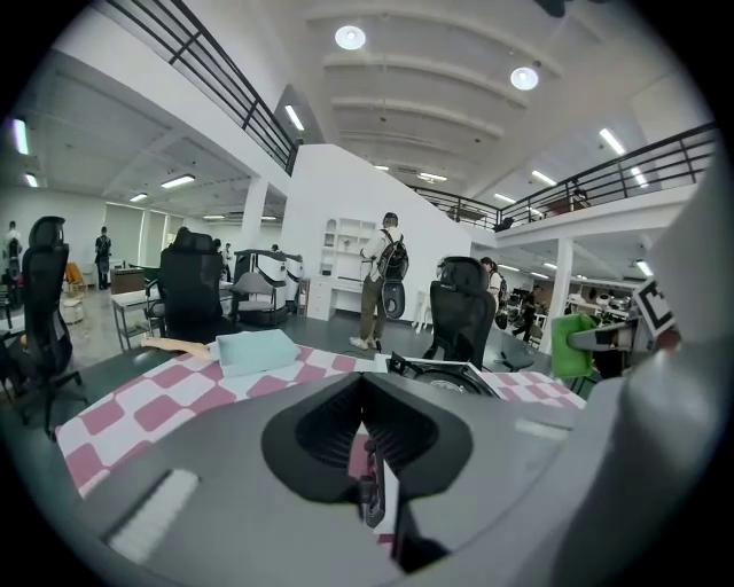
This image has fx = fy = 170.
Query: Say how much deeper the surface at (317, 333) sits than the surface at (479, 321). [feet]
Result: 5.5 feet
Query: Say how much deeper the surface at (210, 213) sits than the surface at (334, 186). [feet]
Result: 4.1 feet
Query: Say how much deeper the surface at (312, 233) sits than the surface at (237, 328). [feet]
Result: 6.8 feet
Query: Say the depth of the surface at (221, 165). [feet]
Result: 7.2 feet
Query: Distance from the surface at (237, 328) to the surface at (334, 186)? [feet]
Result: 10.2 feet
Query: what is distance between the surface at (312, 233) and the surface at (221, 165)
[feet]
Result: 7.2 feet
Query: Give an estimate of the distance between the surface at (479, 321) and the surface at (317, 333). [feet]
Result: 6.9 feet
